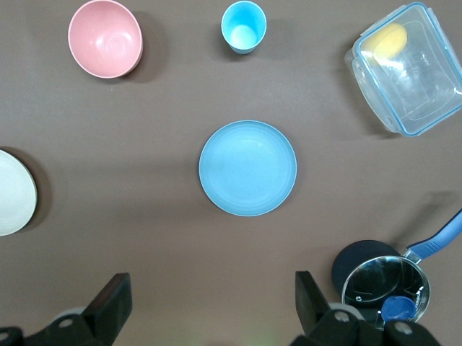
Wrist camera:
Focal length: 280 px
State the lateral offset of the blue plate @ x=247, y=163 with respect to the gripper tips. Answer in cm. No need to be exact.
Around 5 centimetres right.
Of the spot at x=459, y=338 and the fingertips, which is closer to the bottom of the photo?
The spot at x=459, y=338 is nearer the bottom of the photo than the fingertips.
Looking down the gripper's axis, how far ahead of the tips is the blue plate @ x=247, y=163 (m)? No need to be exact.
0.42 metres from the fingertips.
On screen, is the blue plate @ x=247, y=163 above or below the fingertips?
The blue plate @ x=247, y=163 appears above the fingertips in the photo.
